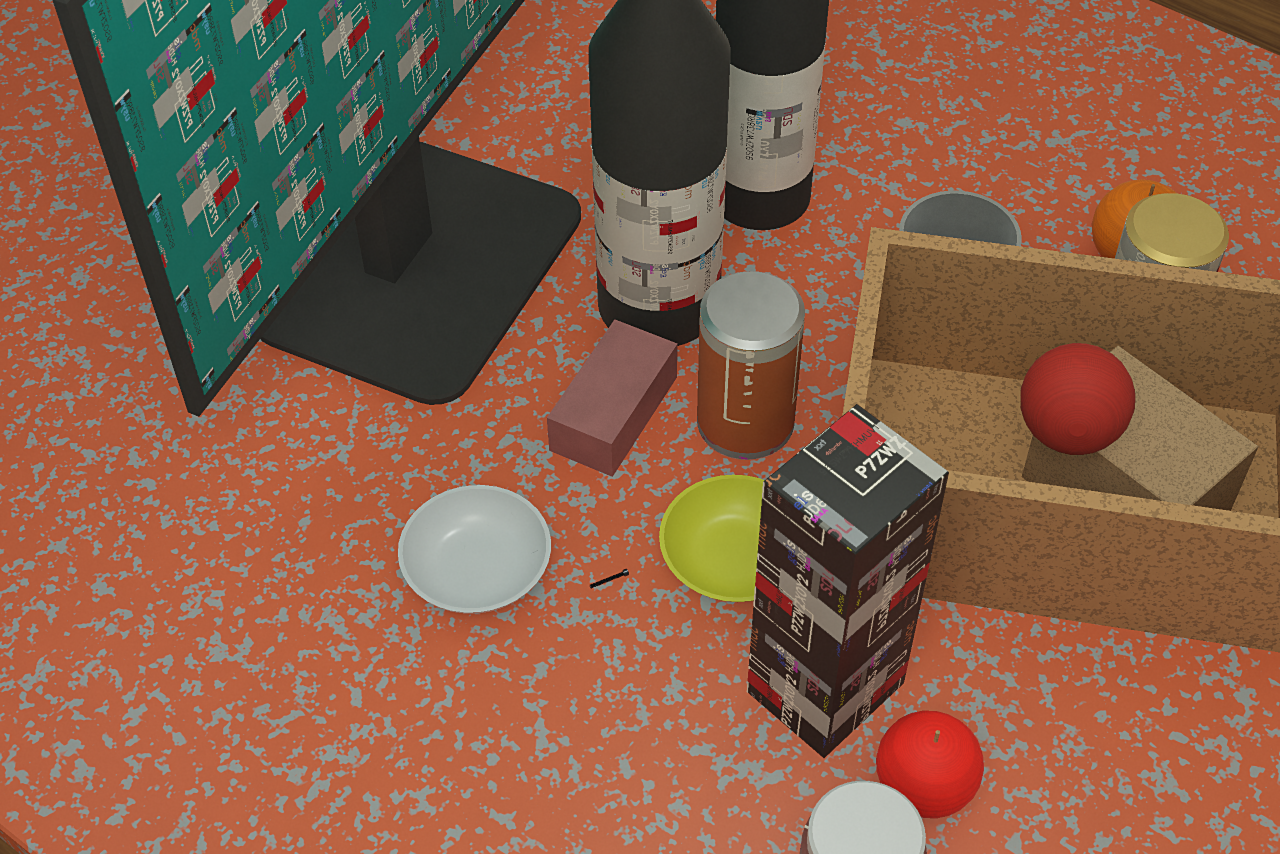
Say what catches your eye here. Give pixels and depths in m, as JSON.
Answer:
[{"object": "can", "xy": [749, 364], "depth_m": 1.143}, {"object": "monitor", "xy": [289, 166], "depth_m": 1.094}]

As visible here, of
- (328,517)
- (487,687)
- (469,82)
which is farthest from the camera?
(469,82)

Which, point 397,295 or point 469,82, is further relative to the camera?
point 469,82

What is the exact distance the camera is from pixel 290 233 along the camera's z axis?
3.686 feet

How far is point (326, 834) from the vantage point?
1064 millimetres

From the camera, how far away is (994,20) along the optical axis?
1.499m

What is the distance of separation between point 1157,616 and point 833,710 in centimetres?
22.8

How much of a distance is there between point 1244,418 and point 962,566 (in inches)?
10.19

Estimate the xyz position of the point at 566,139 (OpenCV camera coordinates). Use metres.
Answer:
(-0.057, -0.223, 1.417)

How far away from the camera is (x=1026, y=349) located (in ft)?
4.063

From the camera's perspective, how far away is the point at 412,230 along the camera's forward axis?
51.56 inches

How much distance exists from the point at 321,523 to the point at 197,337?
0.604ft

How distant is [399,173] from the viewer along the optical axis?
1.259 m

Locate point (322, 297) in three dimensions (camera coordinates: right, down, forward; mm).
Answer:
(-226, -92, 1306)

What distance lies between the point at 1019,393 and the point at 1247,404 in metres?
0.152

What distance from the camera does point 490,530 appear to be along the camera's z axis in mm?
1188

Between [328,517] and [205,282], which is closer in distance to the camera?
[205,282]

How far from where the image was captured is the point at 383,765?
1.091 meters
